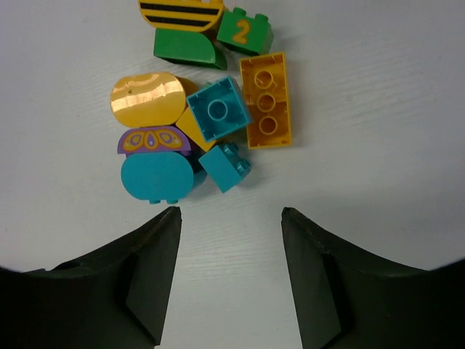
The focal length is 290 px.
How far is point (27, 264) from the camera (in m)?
0.319
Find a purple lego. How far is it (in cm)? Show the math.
Position in the image: (162, 138)
Edges: (154, 127), (155, 151)
Size in pixels = sqrt((155 - 154)^2 + (151 - 127)^2) = 24 px
True size ≈ 1.8 cm
Distance = focal length * true size / size in pixels = 290 * 1.8 / 24 = 21.8 cm
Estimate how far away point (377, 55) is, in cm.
19.6
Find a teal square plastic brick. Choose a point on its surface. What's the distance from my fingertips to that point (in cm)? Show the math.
Where the fingertips would meet: at (230, 213), depth ≈ 14.9 cm
Teal square plastic brick: at (219, 107), depth ≈ 18.3 cm
Ahead = object depth - fingertip depth = 18.3 - 14.9 = 3.4 cm
Right of the fingertips ≈ -0.7 cm
Down from the fingertips ≈ -6.3 cm
Straight-line distance = sqrt(ahead^2 + right^2 + down^2) = sqrt(3.4^2 + (-0.7)^2 + (-6.3)^2) = 7.2 cm
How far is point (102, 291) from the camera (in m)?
0.064
